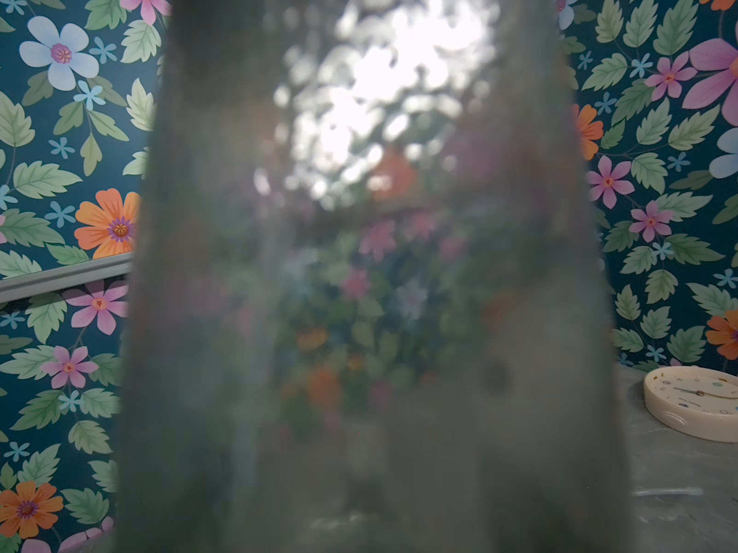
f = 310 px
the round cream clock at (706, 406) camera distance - 0.425 meters.
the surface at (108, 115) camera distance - 0.478 meters.
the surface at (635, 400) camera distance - 0.509 meters.
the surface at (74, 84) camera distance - 0.460 meters.
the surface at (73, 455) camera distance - 0.496 meters.
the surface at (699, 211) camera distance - 0.493 meters.
